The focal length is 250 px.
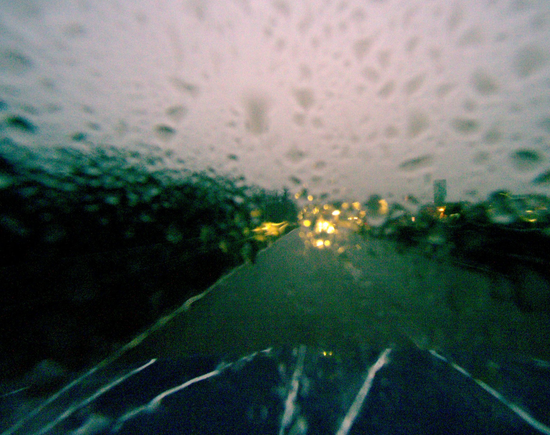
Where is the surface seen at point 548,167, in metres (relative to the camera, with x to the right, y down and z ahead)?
(2.28, -0.42, 1.84)

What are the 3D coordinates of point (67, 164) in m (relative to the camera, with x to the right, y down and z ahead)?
(-48.23, -12.32, 65.96)

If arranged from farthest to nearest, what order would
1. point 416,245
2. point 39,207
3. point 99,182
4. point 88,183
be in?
point 99,182 → point 88,183 → point 39,207 → point 416,245

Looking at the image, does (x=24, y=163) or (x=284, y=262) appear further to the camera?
(x=24, y=163)

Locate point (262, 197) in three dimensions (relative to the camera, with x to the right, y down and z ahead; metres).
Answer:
(-1.15, -2.15, 27.50)

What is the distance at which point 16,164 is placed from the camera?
59.7m

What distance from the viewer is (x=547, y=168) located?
6.11ft

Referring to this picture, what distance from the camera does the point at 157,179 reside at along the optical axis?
5995cm

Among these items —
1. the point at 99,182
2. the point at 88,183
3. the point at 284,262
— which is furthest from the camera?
the point at 99,182

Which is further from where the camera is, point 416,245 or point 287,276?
point 416,245

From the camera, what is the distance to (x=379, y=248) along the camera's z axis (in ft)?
43.7

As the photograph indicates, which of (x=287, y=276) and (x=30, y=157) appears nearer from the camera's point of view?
(x=287, y=276)

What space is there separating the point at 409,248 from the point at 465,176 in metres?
11.5

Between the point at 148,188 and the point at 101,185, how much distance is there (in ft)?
25.2

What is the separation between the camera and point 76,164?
67393mm

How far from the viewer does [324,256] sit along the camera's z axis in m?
11.2

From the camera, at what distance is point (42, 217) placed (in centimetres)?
3928

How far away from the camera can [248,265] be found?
1022 centimetres

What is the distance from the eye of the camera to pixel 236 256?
13.3 metres

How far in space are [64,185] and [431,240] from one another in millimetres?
65542

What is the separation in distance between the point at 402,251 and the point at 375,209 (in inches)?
1896

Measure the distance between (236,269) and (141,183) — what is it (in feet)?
159

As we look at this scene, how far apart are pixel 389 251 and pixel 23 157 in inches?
3248
